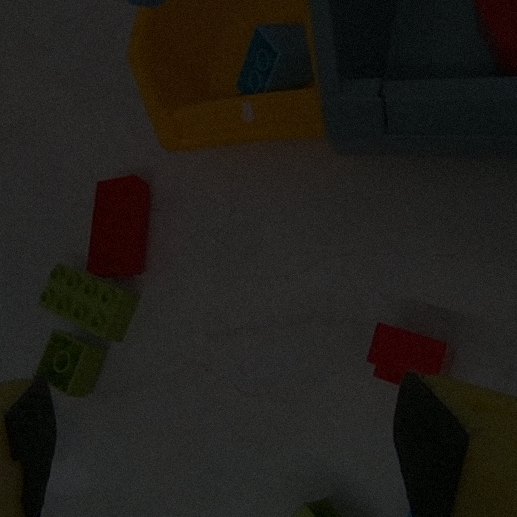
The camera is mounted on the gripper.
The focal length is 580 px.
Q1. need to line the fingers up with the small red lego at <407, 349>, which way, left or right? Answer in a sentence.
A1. Aligning the TCP with the small red lego at <407, 349> requires a shift to the right.

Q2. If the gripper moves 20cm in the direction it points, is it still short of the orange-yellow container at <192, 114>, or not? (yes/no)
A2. Yes

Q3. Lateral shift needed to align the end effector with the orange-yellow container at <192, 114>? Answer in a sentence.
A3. Compared with the fingertips, the orange-yellow container at <192, 114> sits off to the side by 1.6cm left.

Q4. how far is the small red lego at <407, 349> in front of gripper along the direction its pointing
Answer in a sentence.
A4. Only counting the approach direction, the small red lego at <407, 349> is forward of the fingertip plane by 13.2cm.

